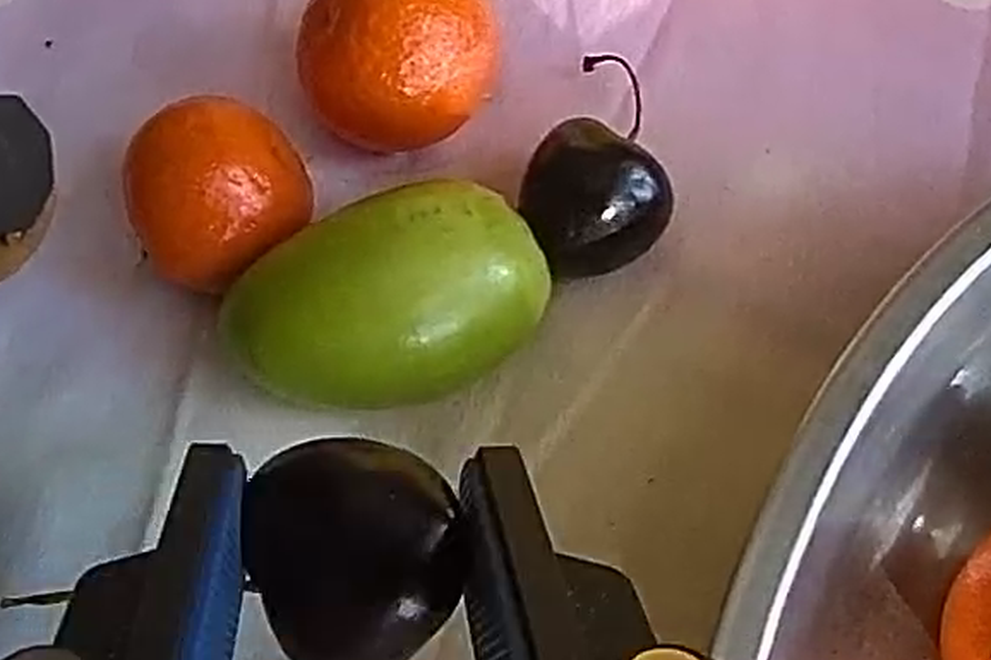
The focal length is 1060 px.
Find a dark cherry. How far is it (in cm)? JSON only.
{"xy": [594, 194], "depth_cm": 18.0}
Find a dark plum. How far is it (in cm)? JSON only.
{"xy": [354, 559], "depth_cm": 10.9}
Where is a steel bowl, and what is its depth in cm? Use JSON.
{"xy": [868, 362], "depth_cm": 13.8}
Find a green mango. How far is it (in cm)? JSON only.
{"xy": [388, 294], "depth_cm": 16.7}
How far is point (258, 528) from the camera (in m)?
0.11
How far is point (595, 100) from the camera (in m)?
0.21
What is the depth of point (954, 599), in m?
0.13
